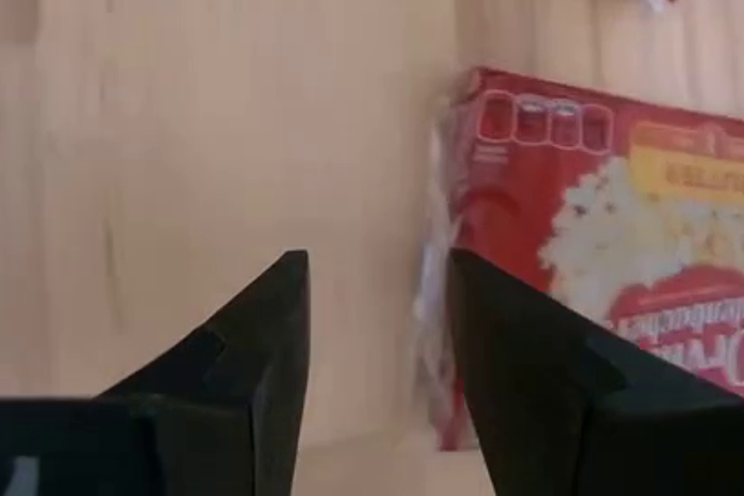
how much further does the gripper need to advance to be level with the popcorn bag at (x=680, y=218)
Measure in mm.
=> 66 mm
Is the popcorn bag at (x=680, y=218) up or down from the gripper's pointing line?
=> down
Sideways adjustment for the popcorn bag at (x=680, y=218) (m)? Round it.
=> right 0.10 m
